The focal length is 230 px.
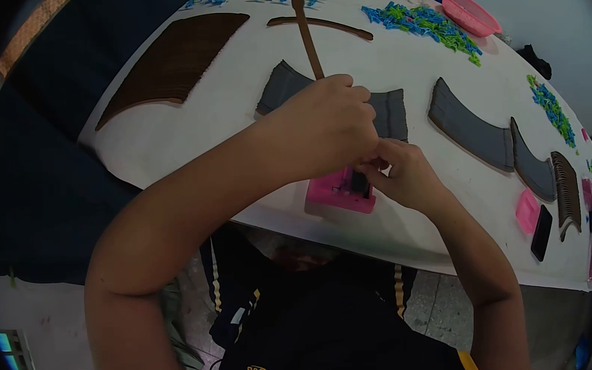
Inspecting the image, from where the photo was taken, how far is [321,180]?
36.4cm

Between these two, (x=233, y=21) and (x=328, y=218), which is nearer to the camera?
(x=328, y=218)

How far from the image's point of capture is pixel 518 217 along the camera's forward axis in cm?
36.3

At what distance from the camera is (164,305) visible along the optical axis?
2.980 feet

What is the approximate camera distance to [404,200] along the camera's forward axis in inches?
11.27

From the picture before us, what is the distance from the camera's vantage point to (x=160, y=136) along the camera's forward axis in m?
0.426

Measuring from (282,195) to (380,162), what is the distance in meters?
0.169

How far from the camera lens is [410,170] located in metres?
0.264

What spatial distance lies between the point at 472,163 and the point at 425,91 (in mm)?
210

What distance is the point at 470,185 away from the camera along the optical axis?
1.304 feet

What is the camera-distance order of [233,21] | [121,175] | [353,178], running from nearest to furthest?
[353,178] → [121,175] → [233,21]

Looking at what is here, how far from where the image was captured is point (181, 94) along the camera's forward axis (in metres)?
0.435

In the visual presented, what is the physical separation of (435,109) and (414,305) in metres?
1.001

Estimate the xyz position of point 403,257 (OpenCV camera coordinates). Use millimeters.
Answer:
(206, 139, 389)

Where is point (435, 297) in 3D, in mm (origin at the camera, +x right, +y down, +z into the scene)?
(743, 605, 951)

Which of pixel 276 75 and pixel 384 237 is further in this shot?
pixel 276 75

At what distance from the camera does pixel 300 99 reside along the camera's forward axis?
19.0 cm

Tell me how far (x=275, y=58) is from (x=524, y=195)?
73.6 cm

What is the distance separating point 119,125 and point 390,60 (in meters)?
0.694

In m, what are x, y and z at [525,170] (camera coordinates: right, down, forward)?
(0.646, -0.054, 0.398)

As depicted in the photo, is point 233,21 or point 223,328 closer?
point 223,328

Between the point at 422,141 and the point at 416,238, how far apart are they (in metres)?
0.209

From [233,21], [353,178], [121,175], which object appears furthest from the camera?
[233,21]
